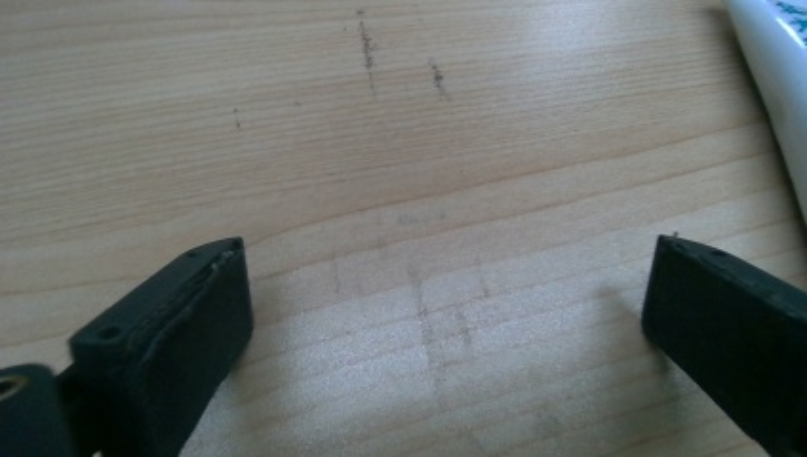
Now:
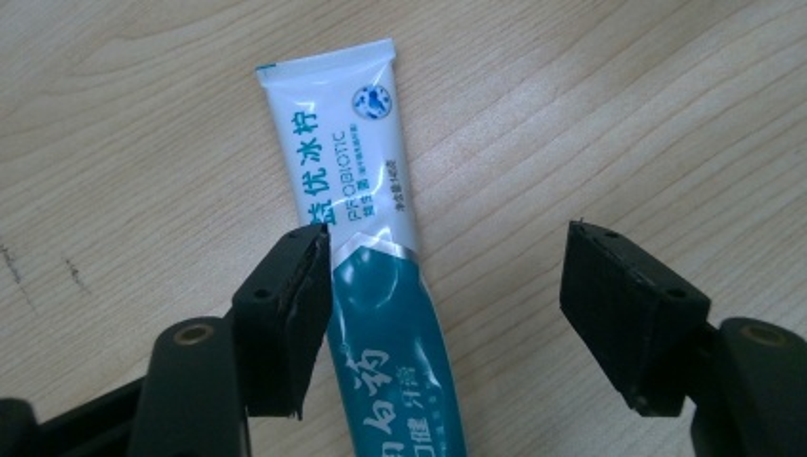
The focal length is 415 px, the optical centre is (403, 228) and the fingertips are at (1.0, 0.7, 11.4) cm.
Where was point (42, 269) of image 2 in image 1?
[402, 65]
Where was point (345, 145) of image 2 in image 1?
out of view
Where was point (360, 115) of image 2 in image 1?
out of view
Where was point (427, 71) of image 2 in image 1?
out of view
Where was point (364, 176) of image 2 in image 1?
out of view
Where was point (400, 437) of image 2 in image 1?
out of view
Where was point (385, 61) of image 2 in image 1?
out of view
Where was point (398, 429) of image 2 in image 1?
out of view
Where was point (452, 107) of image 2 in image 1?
out of view
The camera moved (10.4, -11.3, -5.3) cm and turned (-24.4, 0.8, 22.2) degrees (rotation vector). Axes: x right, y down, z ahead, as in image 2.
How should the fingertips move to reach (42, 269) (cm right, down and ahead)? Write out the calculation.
In image 1: (402, 65)
Lens distortion: small
With the camera's turn undone = (402, 65) rotated by (24.4, -0.8, -22.2) degrees = (272, -174)
Disparity in y = -174 − 269 = -443 px
Pixels from centre = -174 − 228 = -402 px
Depth = (focal length × move down − pixels from centre × move ahead) ÷ disparity = (415 × (-11.3) − (-402) × (-5.3)) ÷ (-443) = (-4689.5 − 2130.6) ÷ (-443) = -6820.1 ÷ (-443) = 15.4 cm
Right of the camera ≈ -13.6 cm
Down from the camera ≈ 1.5 cm
Offset = (right, down, depth) − fingertips = (-13.6, 1.5, 15.4) − (1.0, 0.7, 11.4) = (-14.6, 0.8, 4.0) cm
Is that point where the fingertips would close? no
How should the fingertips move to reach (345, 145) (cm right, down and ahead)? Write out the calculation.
In image 1: out of view, so can't triangulate
Estimated depth ≈ 12.8 cm
Right of the camera = (x − centre x) × depth ÷ focal length = (345 − 403) × 12.8 ÷ 415 = -1.8 cm
Down from the camera = (y − centre y) × depth ÷ focal length = (145 − 228) × 12.8 ÷ 415 = -2.6 cm
Offset = (right, down, depth) − fingertips = (-1.8, -2.6, 12.8) − (1.0, 0.7, 11.4) = (-2.8, -3.3, 1.4) cm
Is that point where the fingertips would close? no
